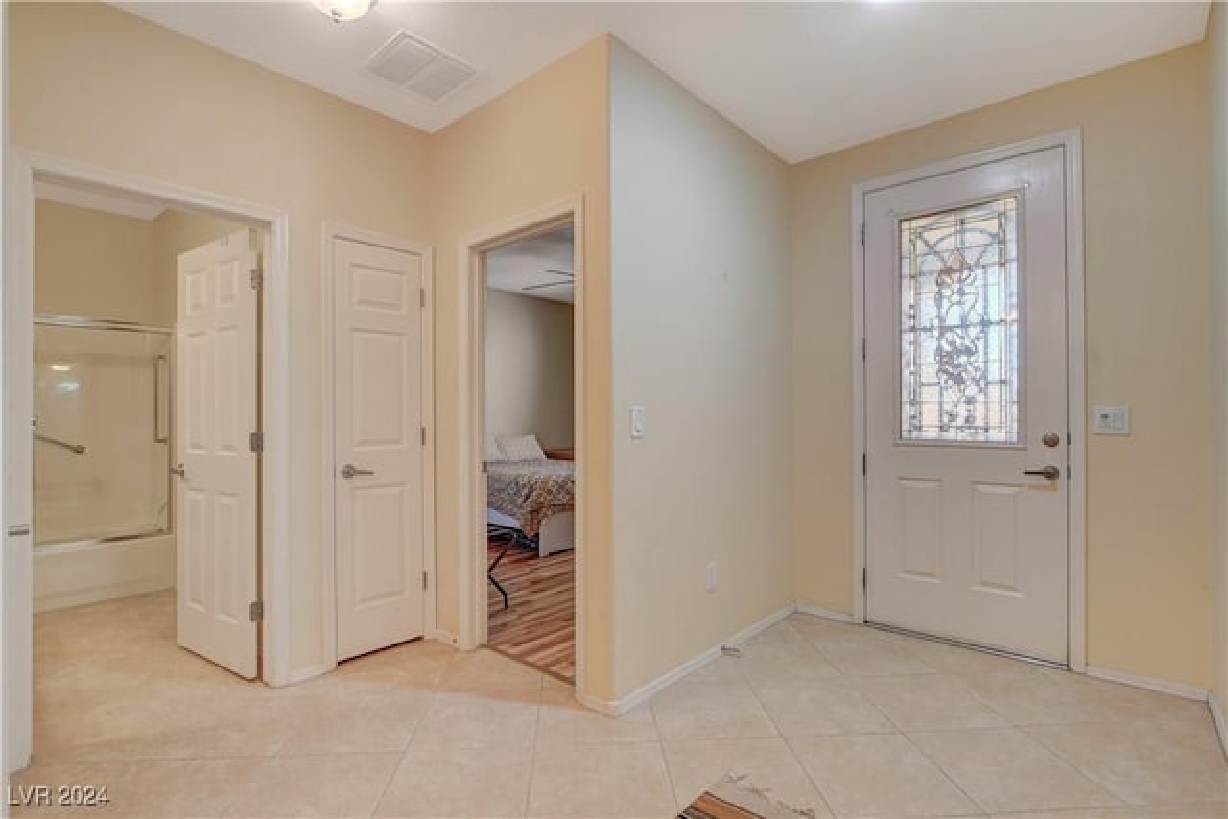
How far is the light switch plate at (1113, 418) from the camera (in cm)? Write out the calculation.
Opposite edges: (1091, 420), (1130, 420)
Physical span ≈ 17.0 cm
Span in the image = 1130 - 1091 = 39 px
Focal length ≈ 600 px
Distance from the camera = focal length · physical span / span in the image = 600 · 17.0 / 39 = 261.5 cm
